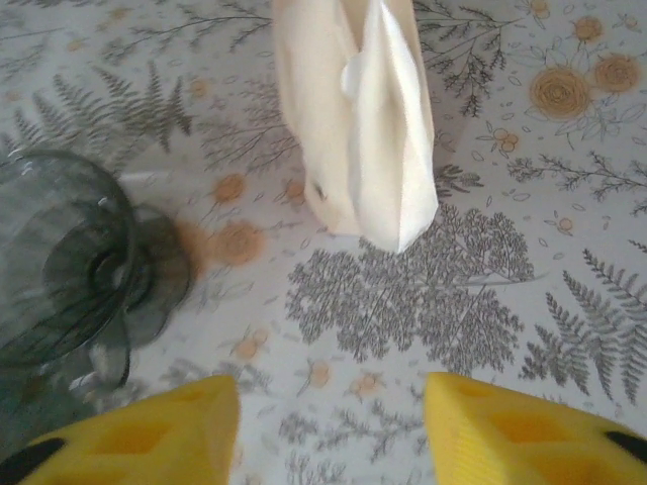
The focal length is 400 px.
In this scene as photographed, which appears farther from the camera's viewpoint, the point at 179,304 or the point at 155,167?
the point at 155,167

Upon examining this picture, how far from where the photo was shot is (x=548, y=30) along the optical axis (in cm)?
28.0

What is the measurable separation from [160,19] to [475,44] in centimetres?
23.7

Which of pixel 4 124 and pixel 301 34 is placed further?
pixel 4 124

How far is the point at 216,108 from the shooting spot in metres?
0.281

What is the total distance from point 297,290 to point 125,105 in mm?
186

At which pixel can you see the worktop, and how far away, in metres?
(566, 333), 0.236 metres

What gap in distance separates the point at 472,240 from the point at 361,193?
0.316 ft

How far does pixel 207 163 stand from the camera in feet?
0.895

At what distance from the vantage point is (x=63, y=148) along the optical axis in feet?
0.922

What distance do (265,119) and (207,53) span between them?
7.2 cm

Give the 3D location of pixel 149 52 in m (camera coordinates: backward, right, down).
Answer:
(-0.294, -0.134, -0.143)

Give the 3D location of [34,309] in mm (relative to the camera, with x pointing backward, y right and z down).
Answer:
(-206, -154, 36)

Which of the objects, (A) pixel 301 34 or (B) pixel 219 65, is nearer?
(A) pixel 301 34

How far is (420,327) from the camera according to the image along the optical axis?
24.2 cm

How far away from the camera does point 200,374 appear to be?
0.243 m

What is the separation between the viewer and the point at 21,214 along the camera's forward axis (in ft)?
0.667

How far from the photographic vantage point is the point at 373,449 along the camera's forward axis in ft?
0.752
